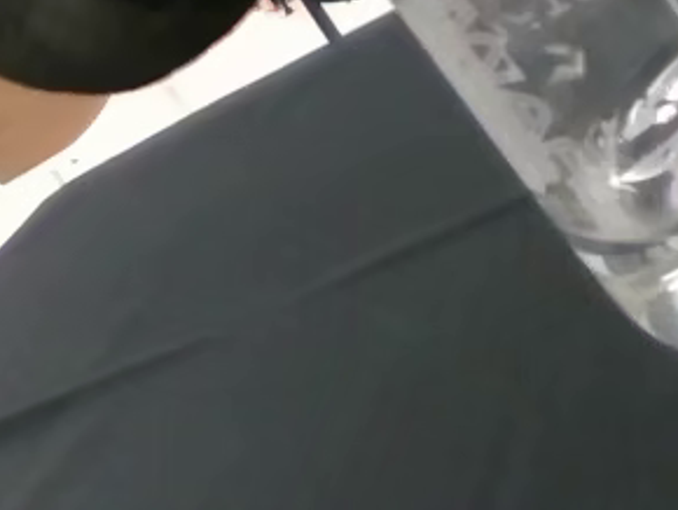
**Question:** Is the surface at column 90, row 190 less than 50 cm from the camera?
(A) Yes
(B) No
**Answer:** (B) No

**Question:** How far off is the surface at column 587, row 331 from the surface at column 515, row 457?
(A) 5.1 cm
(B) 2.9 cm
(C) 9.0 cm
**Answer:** (A) 5.1 cm

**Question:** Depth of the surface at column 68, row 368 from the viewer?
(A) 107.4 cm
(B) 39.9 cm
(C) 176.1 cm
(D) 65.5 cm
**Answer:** (D) 65.5 cm

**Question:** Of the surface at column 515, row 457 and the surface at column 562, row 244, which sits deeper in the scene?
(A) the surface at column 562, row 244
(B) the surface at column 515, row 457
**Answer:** (A) the surface at column 562, row 244

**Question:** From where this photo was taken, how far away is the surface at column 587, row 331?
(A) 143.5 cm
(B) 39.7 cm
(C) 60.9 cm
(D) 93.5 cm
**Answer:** (B) 39.7 cm

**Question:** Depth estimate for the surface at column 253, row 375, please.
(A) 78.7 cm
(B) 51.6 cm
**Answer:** (B) 51.6 cm

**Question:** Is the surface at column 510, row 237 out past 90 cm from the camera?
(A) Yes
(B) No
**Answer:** (B) No

